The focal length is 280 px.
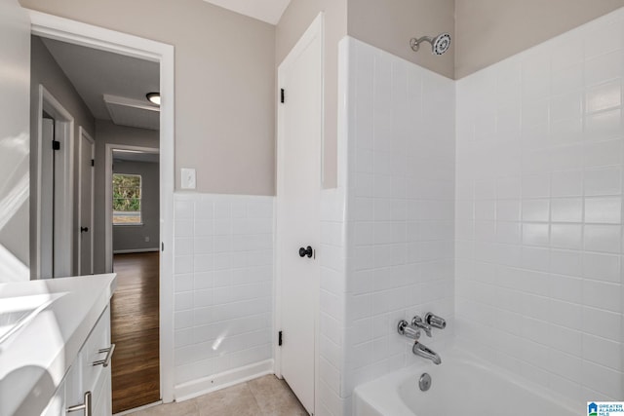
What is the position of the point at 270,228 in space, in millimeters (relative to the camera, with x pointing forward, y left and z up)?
(2041, 302, -149)

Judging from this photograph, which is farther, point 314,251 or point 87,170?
point 87,170

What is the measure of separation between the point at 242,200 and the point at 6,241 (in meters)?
1.13

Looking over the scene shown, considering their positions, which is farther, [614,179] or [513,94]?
[513,94]

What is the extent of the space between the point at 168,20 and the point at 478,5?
185cm

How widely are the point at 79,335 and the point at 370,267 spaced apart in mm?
1089

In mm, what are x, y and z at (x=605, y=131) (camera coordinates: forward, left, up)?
(1153, -1209, 317)

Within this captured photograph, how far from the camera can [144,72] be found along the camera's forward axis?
2746 millimetres

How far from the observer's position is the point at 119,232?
7.25 m

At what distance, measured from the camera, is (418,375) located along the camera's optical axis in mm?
1438

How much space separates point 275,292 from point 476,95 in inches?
70.9

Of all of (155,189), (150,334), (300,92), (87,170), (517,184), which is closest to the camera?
(517,184)

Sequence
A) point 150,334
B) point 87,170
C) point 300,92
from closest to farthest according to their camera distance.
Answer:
point 300,92, point 150,334, point 87,170

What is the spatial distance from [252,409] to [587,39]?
2.49 meters

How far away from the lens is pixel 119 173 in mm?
7246

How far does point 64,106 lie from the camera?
2754mm

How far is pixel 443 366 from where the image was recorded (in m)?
1.52

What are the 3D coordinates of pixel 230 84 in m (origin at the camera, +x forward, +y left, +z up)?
(1.91, 0.56, 0.84)

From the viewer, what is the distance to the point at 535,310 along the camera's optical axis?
136 cm

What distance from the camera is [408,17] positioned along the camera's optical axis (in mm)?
1495

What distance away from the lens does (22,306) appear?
0.75 meters

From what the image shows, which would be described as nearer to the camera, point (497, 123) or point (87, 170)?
point (497, 123)

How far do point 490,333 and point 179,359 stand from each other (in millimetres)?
1831
